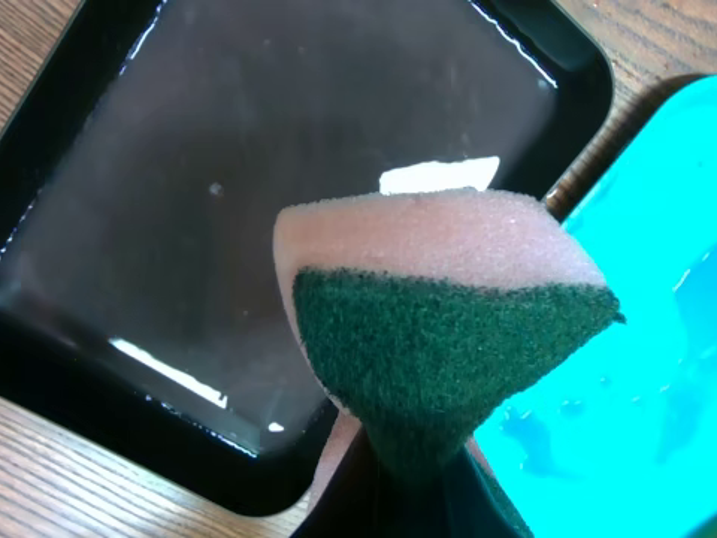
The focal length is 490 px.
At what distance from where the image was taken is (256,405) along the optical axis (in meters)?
0.268

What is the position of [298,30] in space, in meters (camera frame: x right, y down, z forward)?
(-0.027, -0.107, 0.221)

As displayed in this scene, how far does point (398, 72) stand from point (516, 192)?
0.263 feet

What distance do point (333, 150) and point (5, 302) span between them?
0.173 meters

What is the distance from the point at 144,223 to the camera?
0.788ft

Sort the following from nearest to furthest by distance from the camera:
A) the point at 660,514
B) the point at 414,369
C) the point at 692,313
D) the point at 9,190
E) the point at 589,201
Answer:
the point at 414,369 → the point at 9,190 → the point at 589,201 → the point at 692,313 → the point at 660,514

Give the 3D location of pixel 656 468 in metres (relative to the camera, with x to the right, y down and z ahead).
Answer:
(0.190, 0.127, 0.290)

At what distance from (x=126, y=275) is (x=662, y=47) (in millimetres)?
290

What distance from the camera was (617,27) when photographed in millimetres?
227

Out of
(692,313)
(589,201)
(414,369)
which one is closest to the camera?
(414,369)

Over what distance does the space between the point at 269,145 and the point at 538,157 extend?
0.130 meters

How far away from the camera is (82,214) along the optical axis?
0.780 feet

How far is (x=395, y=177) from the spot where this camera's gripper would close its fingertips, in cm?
16.5

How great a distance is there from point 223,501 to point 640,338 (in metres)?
0.241

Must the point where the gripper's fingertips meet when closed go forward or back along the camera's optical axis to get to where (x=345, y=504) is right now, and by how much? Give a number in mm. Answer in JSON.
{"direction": "back", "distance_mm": 33}

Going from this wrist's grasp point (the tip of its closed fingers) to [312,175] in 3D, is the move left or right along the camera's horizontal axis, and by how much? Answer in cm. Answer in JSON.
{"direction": "left", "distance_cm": 3.0}

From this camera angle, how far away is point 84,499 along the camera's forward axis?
283 mm

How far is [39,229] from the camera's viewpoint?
0.238 meters

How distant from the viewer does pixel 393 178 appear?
240 mm

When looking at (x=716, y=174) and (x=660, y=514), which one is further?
(x=660, y=514)

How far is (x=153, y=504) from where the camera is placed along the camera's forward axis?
0.940 feet

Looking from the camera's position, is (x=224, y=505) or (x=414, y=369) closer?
(x=414, y=369)

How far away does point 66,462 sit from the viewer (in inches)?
10.91

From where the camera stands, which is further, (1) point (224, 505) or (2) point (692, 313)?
(2) point (692, 313)

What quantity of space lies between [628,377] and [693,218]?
0.098m

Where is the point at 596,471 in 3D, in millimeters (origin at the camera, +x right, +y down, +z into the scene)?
(149, 126, 288)

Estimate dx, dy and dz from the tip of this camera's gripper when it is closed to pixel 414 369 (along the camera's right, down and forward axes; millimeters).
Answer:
(0, -20, -28)
